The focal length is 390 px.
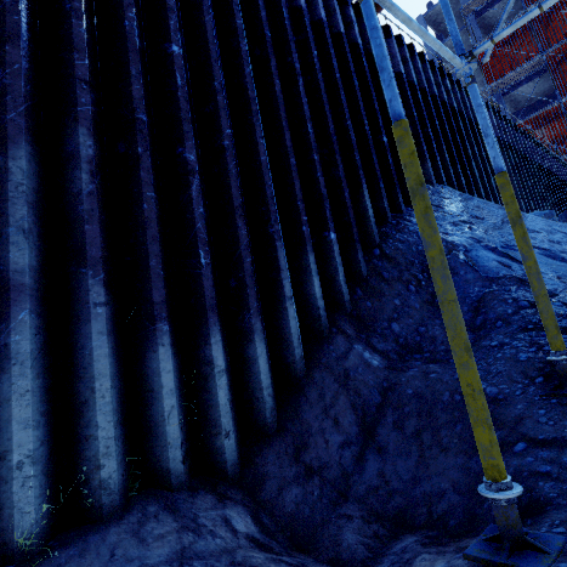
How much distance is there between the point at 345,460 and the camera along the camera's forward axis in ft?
11.0

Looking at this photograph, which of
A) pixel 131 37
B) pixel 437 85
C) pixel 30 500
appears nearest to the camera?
pixel 30 500

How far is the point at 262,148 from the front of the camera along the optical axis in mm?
4646

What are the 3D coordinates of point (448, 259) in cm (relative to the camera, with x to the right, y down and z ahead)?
(223, -34, 530)

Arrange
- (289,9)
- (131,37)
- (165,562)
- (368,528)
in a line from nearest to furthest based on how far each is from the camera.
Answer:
(165,562), (368,528), (131,37), (289,9)

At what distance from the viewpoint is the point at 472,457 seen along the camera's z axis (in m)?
2.78

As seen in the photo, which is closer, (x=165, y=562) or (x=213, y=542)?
(x=165, y=562)

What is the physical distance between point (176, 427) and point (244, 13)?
5442 millimetres

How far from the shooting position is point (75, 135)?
3.18 meters

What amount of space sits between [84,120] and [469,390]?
348 centimetres

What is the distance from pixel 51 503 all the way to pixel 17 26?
3.64 metres

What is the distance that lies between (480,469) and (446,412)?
60cm

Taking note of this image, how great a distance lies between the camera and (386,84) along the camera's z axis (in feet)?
7.11

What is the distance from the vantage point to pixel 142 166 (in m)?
3.50

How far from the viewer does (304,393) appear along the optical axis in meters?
3.95

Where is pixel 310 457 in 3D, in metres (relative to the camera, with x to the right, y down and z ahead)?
(0.23, 1.50, 3.43)

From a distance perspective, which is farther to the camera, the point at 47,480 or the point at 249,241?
the point at 249,241

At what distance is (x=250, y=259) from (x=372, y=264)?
2.14 metres

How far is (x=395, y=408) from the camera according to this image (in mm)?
3575

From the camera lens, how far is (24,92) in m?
2.99

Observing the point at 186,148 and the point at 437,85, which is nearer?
the point at 186,148

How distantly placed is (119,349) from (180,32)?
361cm

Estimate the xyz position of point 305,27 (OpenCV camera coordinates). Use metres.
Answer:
(0.34, -4.10, 6.09)
